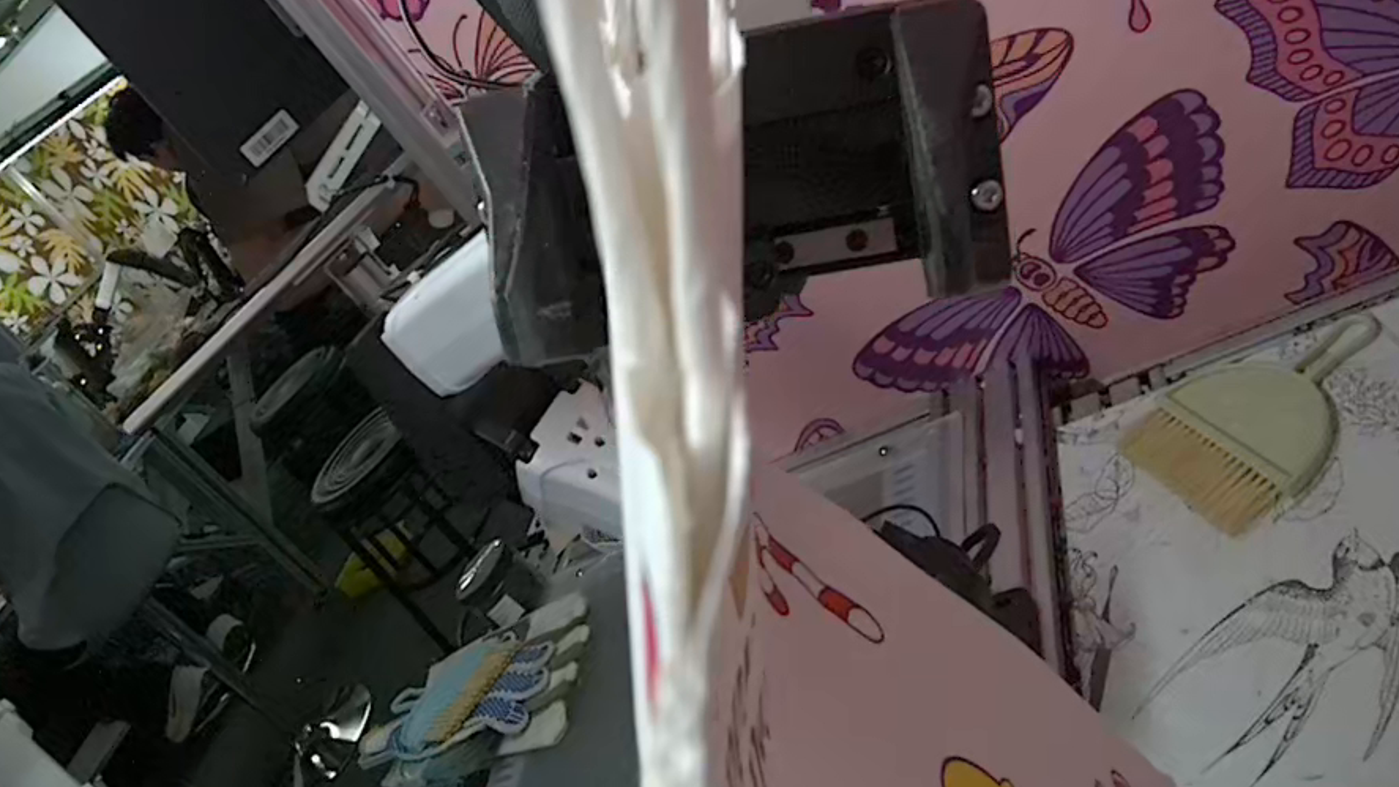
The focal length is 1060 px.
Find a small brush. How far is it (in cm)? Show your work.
Location: (1235, 443)
Opposite edges: (1183, 500), (1353, 317)
Apparent size = √((1353 − 1183)² + (500 − 317)²) = 250 px
Actual size ≈ 15.3 cm
Depth = focal length × actual size ÷ apparent size = 1060 × 15.3 ÷ 250 = 64.9 cm
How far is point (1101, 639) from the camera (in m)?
0.628
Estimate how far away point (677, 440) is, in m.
0.100
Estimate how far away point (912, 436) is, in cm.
87.3
